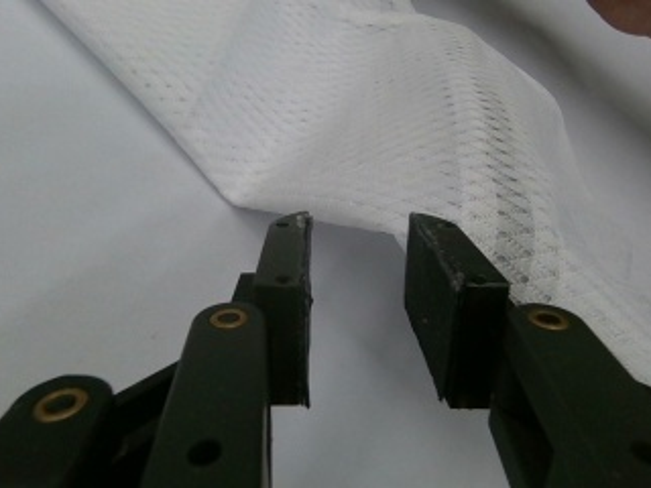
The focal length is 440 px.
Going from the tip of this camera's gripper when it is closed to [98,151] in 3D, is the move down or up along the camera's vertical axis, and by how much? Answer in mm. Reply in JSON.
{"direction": "up", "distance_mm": 36}

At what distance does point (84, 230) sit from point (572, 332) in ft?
0.465

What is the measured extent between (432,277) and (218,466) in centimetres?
5.7

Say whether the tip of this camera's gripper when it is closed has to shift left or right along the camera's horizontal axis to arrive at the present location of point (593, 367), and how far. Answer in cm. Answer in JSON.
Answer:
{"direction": "right", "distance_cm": 3.2}

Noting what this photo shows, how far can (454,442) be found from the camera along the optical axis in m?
0.157

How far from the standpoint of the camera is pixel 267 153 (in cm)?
18.2

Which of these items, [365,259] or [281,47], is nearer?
[365,259]

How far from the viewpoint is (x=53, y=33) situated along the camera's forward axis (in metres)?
0.174

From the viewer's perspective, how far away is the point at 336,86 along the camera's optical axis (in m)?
0.210

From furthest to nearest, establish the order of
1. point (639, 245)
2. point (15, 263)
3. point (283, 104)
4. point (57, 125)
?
point (639, 245), point (283, 104), point (57, 125), point (15, 263)

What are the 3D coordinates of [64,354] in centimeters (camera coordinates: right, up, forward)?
(-7.7, -3.3, 12.7)

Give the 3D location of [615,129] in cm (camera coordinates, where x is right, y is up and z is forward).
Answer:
(18.7, 7.4, 28.7)

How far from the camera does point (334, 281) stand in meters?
0.169

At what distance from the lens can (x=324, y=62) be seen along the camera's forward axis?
220mm

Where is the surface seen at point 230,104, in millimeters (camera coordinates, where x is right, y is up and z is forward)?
(-40, 59, 187)

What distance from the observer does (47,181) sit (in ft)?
0.484

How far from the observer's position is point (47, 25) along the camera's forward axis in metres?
0.175

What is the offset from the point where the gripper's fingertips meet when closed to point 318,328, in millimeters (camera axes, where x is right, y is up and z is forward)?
(-10, -28, 46)

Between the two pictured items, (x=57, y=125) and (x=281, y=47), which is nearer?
(x=57, y=125)

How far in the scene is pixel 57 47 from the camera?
0.565ft

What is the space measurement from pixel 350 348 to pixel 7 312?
0.358 ft

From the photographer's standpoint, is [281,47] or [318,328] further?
[281,47]

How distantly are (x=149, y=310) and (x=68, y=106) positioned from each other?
8.6 cm

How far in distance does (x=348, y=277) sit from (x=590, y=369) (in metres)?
0.112

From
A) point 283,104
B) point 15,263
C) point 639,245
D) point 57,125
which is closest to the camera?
point 15,263

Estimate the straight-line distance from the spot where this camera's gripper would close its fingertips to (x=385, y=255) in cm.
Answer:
7.2

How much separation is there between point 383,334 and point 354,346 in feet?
0.042
